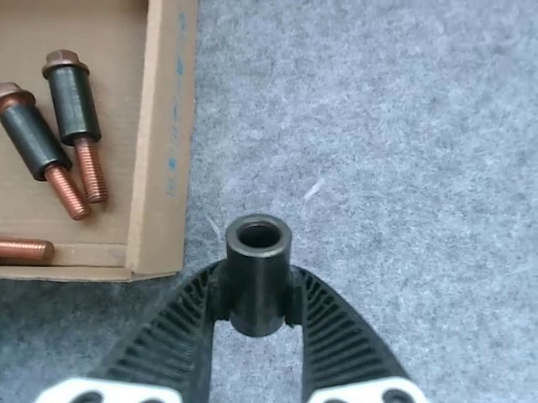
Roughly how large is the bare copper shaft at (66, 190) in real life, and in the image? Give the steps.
True size ≈ 2.9 cm
Edges: (51, 165), (84, 218)
Size in the image = √((84 − 51)² + (218 − 165)²) = 62 px
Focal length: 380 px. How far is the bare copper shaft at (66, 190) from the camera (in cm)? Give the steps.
Depth = focal length × true size ÷ size in the image = 380 × 2.9 ÷ 62 = 17.8 cm
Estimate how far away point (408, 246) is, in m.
0.181
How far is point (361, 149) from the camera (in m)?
0.189
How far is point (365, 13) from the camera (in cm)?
20.0
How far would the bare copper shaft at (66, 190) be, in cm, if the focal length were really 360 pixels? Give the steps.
Depth = focal length × true size ÷ size in the image = 360 × 2.9 ÷ 62 = 16.8 cm
